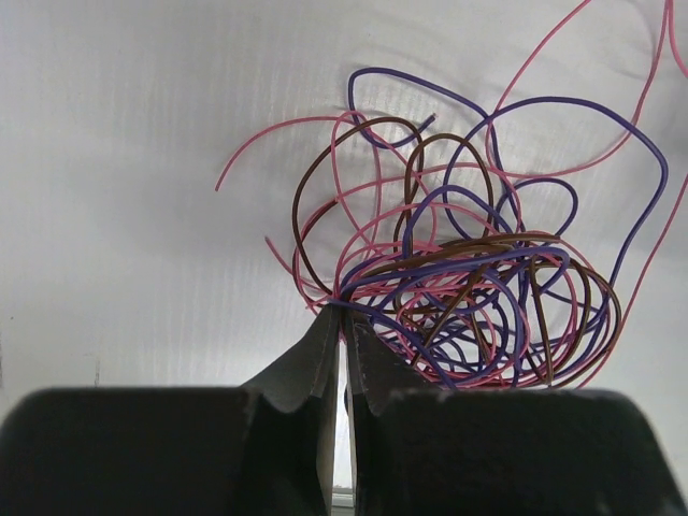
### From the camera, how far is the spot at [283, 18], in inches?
The camera sees the spot at [283, 18] at a depth of 6.0 inches.

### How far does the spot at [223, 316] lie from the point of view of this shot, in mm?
From the viewpoint of this photo, the spot at [223, 316] is 193 millimeters away.

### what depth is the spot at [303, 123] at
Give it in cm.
The camera sees the spot at [303, 123] at a depth of 16.5 centimeters.

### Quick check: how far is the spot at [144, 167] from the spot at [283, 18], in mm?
Going straight from the spot at [144, 167] to the spot at [283, 18] covers 78 millimeters.

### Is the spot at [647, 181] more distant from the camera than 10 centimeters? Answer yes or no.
yes

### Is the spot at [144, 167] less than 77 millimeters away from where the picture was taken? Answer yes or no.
no

